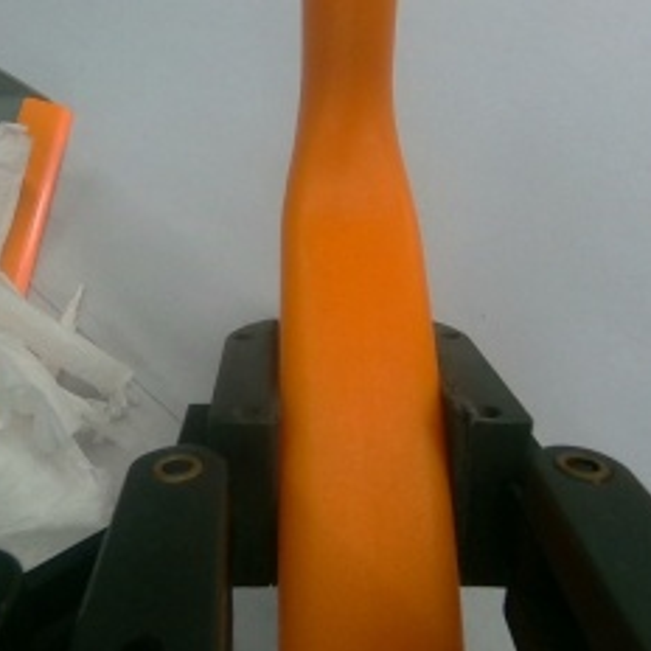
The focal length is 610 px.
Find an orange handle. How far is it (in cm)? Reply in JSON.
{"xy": [368, 568], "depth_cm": 7.3}
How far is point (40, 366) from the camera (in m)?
0.159
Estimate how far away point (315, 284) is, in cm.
9.4
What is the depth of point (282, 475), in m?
0.081
